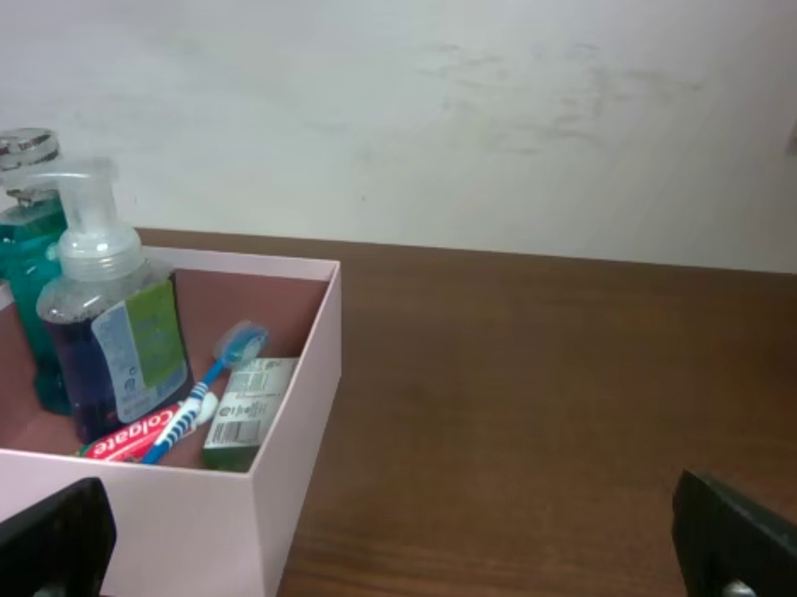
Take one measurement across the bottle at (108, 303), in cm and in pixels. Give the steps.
Physical size: about 15.5 cm
Edges: (66, 160), (142, 415)
Apparent size = sqrt((142 - 66)^2 + (415 - 160)^2) = 266 px
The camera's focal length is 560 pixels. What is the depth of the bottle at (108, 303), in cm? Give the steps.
Distance from the camera = focal length * physical size / apparent size = 560 * 15.5 / 266 = 32.6 cm
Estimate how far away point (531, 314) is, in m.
0.501
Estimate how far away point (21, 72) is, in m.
0.580
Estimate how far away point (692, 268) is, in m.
0.597
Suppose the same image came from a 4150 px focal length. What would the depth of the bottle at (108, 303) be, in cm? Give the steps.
Distance from the camera = focal length * physical size / apparent size = 4150 * 15.5 / 266 = 241.8 cm
